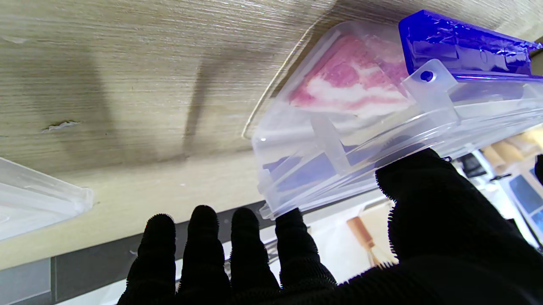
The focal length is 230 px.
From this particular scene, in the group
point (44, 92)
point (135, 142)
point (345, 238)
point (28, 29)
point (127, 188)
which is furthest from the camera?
point (345, 238)

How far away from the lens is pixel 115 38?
0.266 ft

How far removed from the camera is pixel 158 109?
12.4 cm

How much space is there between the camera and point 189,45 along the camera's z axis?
0.094 meters

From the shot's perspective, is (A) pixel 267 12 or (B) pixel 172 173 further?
(B) pixel 172 173

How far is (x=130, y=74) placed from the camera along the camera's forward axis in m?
0.097

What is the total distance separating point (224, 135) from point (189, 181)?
0.098 m

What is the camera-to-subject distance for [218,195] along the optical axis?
1.145ft

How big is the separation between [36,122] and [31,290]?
0.406m

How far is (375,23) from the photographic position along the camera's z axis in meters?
0.117

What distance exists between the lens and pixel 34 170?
138mm

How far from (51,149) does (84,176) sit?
45 millimetres

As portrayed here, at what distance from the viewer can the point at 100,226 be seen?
11.72 inches

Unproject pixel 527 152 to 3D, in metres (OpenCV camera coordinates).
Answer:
(1.325, -0.008, 1.138)

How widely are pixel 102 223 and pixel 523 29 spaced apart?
0.454m

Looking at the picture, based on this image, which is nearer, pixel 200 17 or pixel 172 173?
pixel 200 17

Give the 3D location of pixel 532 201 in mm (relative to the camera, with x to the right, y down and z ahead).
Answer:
(1320, 233, 1110)

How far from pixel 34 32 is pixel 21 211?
0.489ft

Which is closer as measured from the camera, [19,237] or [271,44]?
[271,44]

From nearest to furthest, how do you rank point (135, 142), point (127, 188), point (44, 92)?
point (44, 92) → point (135, 142) → point (127, 188)

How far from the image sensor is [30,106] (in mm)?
95

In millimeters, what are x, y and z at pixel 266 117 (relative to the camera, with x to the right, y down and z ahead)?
(2, -26, 167)

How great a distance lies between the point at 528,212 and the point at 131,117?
1731mm
